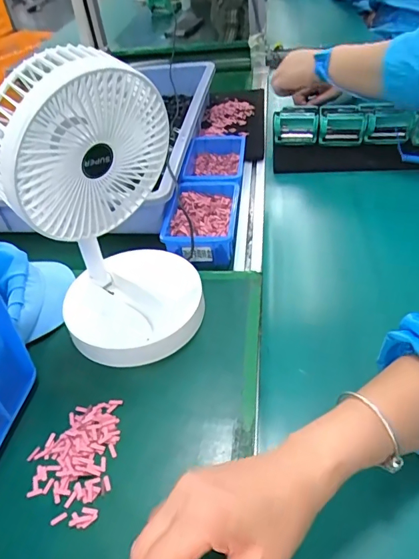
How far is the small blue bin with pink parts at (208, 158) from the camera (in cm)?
71.4
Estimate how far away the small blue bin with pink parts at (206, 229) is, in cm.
61.8
